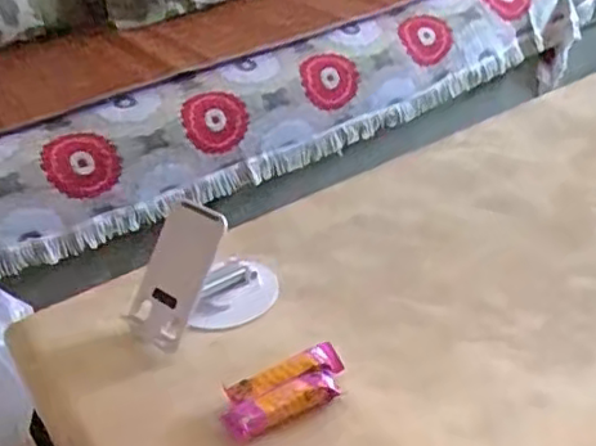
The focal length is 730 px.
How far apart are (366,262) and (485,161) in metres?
0.20

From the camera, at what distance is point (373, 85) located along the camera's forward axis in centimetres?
147.8

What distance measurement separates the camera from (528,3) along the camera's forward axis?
1528 mm

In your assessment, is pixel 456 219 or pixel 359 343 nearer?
pixel 359 343

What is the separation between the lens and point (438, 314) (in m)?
0.64

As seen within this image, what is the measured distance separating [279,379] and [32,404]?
0.863 ft

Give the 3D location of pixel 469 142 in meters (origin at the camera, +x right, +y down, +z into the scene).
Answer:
(0.195, -0.092, 0.825)

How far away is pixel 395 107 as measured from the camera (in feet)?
4.93

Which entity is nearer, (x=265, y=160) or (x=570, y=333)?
(x=570, y=333)

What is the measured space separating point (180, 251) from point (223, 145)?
79.0cm

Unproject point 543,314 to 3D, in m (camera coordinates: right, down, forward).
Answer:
(0.209, 0.078, 0.608)

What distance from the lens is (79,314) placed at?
652 mm

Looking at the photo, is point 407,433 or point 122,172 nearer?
point 407,433

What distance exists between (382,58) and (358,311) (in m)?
0.92

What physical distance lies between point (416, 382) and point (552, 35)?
125.6 cm

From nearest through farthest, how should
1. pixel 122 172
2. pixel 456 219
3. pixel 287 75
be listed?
pixel 456 219 → pixel 122 172 → pixel 287 75

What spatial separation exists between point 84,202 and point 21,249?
0.413ft

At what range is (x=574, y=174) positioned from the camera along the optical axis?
0.81 meters

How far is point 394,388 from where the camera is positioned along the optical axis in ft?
1.82

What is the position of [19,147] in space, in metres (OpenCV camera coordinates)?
(-0.441, -0.120, 1.176)

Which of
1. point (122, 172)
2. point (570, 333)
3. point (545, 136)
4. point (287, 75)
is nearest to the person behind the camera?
point (570, 333)

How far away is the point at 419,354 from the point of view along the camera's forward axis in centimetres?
59.2

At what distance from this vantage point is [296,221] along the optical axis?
2.433 feet
